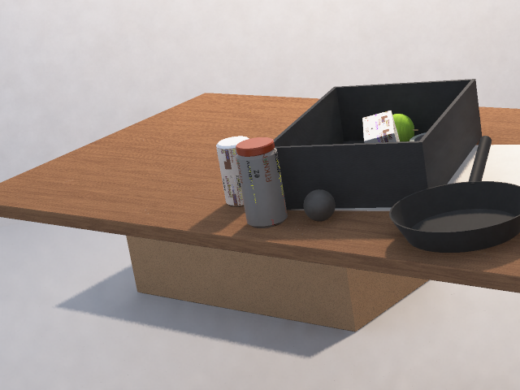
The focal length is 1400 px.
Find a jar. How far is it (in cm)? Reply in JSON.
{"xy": [261, 182], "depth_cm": 247.2}
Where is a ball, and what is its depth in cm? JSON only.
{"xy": [319, 205], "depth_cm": 246.0}
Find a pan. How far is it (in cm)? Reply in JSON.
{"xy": [461, 212], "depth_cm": 240.4}
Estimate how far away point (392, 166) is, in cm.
246.7
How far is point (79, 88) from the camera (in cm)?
503.4
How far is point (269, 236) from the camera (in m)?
2.463
